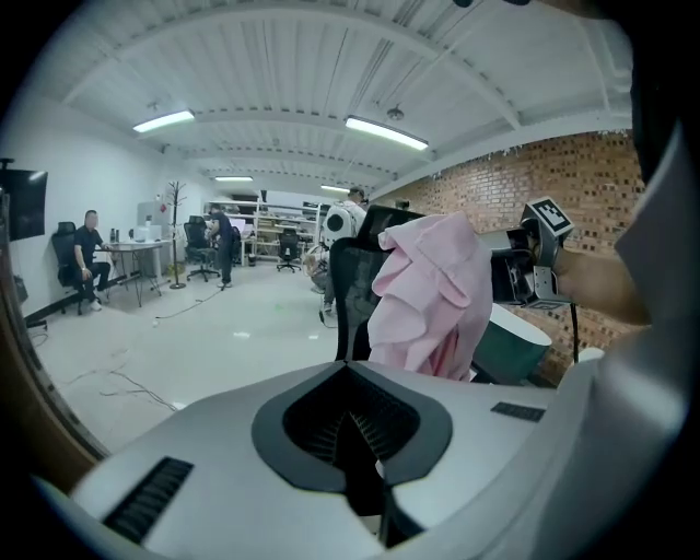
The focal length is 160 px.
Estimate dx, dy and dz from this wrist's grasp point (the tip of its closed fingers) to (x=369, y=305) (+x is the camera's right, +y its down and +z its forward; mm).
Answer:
(73, 51, 475)

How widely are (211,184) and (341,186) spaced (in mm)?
4132

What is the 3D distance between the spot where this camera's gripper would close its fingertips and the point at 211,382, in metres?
1.392

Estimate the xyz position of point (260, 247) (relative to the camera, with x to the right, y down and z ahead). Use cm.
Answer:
(-261.1, -89.0, 461.6)

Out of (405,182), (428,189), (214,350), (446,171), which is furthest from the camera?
(405,182)

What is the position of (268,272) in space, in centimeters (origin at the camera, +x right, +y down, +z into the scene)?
(-187.2, -9.8, 370.4)

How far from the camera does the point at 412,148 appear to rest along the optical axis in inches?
99.00

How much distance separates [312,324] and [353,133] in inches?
117.10

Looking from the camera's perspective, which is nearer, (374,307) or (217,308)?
(374,307)

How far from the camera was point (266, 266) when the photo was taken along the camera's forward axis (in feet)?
14.001

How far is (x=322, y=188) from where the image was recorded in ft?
15.319

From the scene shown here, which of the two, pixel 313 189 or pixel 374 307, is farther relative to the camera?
pixel 313 189

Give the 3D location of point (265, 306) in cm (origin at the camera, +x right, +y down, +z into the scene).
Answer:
(-113.5, 41.6, 212.7)

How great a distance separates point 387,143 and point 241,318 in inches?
140.20

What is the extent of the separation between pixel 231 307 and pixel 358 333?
6.824ft

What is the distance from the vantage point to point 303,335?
167.3 cm

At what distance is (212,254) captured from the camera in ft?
8.582

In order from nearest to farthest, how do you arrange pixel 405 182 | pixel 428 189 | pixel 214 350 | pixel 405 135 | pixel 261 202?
pixel 214 350 < pixel 405 135 < pixel 428 189 < pixel 405 182 < pixel 261 202

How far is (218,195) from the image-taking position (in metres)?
4.110

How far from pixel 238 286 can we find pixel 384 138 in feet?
12.115

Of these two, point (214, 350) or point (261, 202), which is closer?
point (214, 350)

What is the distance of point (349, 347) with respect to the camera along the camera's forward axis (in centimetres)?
56.4

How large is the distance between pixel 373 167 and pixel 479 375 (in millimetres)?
4683

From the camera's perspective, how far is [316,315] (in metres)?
2.135

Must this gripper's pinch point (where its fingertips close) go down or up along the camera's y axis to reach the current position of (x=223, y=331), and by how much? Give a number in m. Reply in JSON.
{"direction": "down", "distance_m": 0.516}

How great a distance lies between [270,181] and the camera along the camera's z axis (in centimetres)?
418.6

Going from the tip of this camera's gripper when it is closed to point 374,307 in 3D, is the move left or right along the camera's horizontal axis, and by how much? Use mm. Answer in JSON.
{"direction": "right", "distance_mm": 93}
